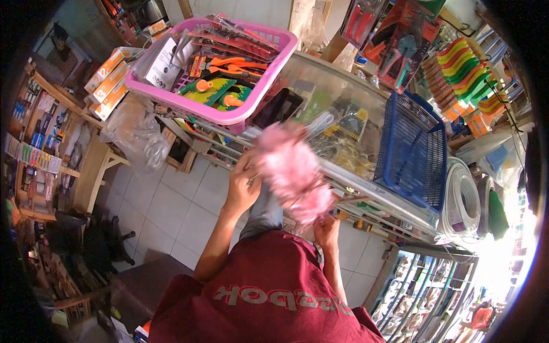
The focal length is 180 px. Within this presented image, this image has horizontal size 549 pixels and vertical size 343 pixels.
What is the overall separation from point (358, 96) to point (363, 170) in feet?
1.432

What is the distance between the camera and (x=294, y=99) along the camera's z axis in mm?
564

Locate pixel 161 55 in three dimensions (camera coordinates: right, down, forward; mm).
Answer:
(-303, -316, 324)

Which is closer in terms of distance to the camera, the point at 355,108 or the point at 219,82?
the point at 219,82

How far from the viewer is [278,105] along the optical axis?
523mm

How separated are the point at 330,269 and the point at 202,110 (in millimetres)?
487

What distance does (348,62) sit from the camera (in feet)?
1.981

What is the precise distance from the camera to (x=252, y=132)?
0.436m

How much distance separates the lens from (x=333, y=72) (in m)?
0.501

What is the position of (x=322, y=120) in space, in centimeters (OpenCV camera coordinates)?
(11.2, -11.8, 37.8)

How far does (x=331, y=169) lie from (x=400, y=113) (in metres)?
0.338

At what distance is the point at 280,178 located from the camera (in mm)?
300

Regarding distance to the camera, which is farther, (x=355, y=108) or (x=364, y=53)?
(x=355, y=108)

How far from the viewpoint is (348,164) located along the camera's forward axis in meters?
0.576

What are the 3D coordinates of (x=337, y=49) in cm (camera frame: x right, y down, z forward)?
(23.3, -44.2, 48.8)

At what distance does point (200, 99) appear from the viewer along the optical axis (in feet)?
1.168

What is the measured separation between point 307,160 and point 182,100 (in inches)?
10.59

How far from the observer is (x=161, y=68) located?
34.8 centimetres

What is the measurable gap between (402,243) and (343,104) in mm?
1284

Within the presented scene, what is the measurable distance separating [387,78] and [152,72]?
64.4 cm
